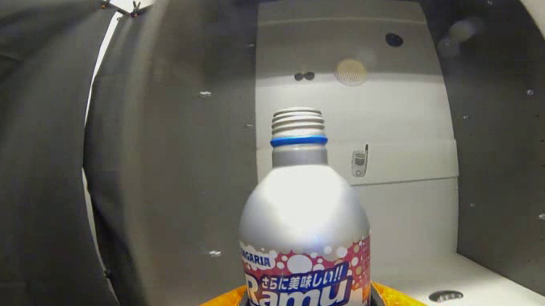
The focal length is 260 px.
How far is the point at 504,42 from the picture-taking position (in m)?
0.195

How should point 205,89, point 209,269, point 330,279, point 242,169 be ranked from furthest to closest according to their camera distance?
point 242,169, point 205,89, point 209,269, point 330,279

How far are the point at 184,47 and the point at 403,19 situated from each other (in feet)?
1.544

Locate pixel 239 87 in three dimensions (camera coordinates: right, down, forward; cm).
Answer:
(-4.9, -10.6, 35.6)

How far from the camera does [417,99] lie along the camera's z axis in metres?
0.396

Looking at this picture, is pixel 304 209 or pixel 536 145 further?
pixel 536 145

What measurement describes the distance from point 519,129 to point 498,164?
0.237 ft

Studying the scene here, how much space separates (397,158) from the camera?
0.384 metres

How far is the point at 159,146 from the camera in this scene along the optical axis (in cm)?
16.4

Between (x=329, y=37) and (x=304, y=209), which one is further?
(x=329, y=37)

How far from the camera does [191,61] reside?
0.211 metres

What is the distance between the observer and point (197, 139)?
0.726 feet

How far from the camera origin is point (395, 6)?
0.438 m

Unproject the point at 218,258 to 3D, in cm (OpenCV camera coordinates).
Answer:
(-5.7, 11.5, 23.0)

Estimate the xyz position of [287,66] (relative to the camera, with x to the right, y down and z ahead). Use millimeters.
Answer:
(22, -180, 448)

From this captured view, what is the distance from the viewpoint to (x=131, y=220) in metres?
0.130

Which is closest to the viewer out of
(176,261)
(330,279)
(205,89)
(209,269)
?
(330,279)

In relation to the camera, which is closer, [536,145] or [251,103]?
[536,145]

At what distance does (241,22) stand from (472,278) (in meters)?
0.544

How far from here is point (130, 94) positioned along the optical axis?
14.1 centimetres

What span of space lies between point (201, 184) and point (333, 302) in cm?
16.8

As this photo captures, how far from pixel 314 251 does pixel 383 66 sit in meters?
0.439

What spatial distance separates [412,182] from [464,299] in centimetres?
23.7
